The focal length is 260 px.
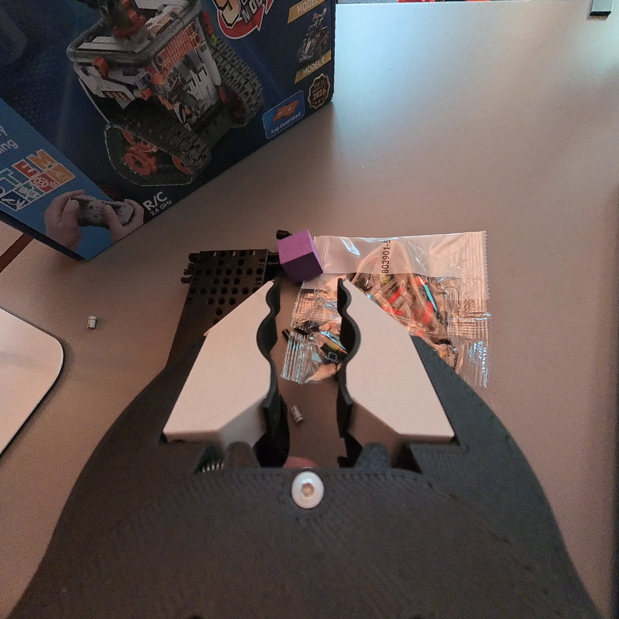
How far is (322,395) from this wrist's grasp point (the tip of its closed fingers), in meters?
0.074

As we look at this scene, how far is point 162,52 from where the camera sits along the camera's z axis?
6.99 inches

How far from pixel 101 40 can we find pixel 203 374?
0.220 metres

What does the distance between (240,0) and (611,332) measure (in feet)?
1.086

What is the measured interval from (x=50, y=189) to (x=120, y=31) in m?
0.116

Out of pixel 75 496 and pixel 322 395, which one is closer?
pixel 75 496

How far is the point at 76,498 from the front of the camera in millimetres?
51

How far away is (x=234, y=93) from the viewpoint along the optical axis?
8.87 inches

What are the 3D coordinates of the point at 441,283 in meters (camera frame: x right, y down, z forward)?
(0.092, -0.018, 0.180)

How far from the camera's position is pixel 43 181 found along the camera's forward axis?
0.614 ft

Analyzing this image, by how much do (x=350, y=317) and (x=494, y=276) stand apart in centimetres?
14.5

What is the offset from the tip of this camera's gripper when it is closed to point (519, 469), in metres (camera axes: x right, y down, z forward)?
(0.045, 0.050, -0.096)

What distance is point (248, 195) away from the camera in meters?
0.255

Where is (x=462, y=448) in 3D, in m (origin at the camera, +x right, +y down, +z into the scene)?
(0.035, 0.032, 0.060)

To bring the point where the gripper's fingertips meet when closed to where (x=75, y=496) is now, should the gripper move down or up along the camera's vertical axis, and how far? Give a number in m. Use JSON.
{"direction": "down", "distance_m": 0.053}

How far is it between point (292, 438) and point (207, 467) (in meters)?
0.111

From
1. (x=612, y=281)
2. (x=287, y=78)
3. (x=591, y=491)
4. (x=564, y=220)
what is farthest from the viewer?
(x=287, y=78)

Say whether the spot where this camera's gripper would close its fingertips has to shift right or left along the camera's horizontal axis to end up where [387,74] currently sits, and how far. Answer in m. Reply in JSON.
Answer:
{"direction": "right", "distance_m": 0.091}

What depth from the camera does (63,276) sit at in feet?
0.812

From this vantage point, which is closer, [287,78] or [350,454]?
[350,454]

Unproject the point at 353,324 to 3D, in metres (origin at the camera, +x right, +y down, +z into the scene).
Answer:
(0.017, 0.006, 0.099)

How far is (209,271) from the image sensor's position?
0.198 m

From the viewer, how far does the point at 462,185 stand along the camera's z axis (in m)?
0.221

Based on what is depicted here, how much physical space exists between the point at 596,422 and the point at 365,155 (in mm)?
262

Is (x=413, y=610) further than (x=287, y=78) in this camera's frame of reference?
No

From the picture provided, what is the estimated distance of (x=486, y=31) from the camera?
308 millimetres

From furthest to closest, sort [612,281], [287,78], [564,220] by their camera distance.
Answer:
[287,78] > [564,220] > [612,281]
